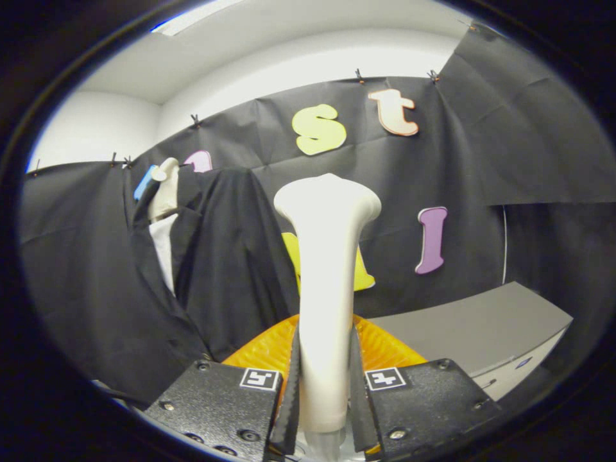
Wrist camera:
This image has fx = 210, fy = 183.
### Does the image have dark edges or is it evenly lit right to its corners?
It has dark edges, with the corners falling into black around a rounded wide-angle view.

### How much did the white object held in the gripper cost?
The photo doesn't show what it cost, so I can't tell.

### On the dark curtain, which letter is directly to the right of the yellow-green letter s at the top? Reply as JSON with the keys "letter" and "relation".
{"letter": "t", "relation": "right of the s"}

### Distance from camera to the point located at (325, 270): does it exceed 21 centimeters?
no

